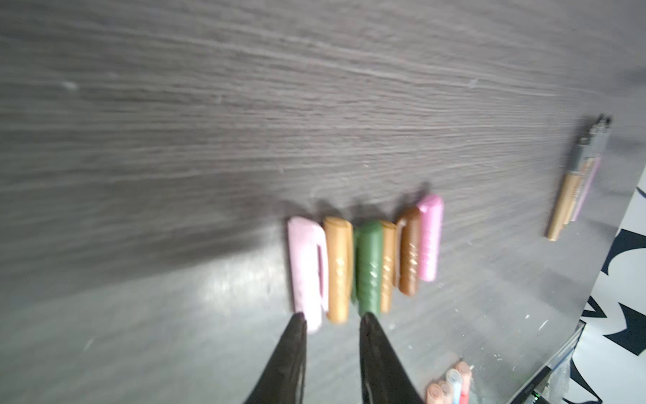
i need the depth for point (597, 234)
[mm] About 431 mm
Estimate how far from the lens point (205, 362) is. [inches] About 4.7 in
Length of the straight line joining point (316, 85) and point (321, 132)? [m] About 0.019 m
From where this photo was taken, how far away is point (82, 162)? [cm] About 7.6 cm
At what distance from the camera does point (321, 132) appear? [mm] About 110 mm
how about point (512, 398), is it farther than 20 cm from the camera Yes
